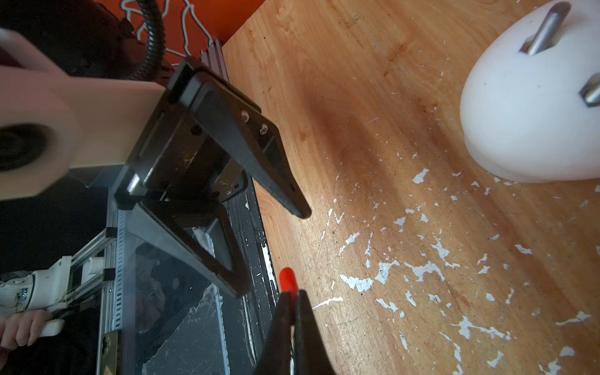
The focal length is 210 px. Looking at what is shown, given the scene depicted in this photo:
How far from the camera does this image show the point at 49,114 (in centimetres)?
6.6

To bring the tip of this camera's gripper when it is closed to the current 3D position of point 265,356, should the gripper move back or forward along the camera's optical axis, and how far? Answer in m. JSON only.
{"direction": "back", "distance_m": 0.034}

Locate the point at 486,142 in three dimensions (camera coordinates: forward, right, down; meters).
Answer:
(0.159, 0.147, -0.028)

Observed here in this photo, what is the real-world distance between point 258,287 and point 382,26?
41.4cm

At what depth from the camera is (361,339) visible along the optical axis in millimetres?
240

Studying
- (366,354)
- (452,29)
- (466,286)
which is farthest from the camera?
(452,29)

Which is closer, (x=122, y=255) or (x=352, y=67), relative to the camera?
(x=352, y=67)

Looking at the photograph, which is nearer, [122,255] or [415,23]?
[415,23]

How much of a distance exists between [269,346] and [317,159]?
27.1 cm

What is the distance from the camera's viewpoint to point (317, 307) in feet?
0.897

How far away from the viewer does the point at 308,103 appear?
1.154 ft

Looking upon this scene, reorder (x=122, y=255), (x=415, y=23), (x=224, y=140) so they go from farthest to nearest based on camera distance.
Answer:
(x=122, y=255), (x=415, y=23), (x=224, y=140)

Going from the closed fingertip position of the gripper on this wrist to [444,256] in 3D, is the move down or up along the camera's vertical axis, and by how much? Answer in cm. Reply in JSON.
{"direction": "down", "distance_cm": 2.0}

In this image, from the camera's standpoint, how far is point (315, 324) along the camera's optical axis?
73 mm

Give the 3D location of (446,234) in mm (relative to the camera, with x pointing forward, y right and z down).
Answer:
(220, 161, 51)

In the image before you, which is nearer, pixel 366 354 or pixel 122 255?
pixel 366 354

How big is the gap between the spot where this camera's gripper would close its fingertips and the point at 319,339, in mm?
29

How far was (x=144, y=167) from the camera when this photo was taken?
0.127 meters

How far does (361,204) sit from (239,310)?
0.810ft

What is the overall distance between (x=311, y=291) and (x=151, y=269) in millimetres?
410

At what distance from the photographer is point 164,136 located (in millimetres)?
125

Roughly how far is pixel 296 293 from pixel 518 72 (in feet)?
0.615

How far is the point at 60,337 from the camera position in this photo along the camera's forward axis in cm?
63.0

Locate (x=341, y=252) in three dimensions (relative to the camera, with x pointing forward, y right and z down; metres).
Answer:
(0.272, 0.062, 0.084)

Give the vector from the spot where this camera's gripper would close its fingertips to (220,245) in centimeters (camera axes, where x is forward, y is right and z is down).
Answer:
(5.7, -5.3, -0.8)

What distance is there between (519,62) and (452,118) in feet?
0.364

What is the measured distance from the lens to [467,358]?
193 mm
